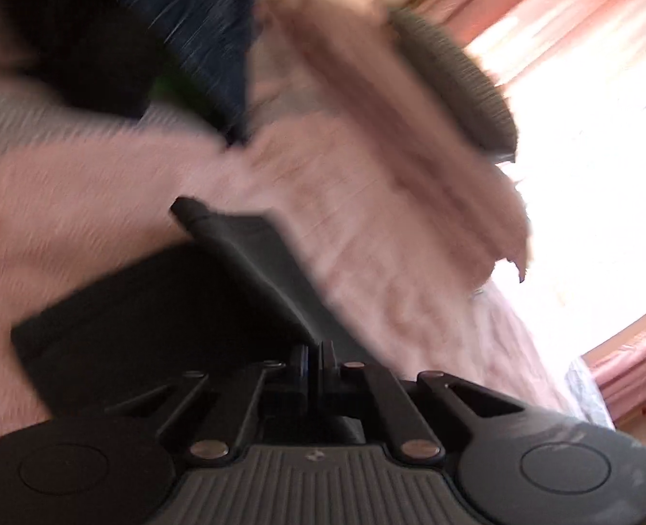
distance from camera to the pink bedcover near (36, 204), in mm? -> Approximately 155 mm
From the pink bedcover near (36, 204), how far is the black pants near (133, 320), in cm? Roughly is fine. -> Approximately 9 cm
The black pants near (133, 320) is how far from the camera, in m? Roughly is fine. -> Approximately 0.16 m
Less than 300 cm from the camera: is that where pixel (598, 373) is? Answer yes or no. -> Yes
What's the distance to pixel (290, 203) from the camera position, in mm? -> Approximately 377 mm
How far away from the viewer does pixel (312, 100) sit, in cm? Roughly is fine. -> Approximately 56 cm
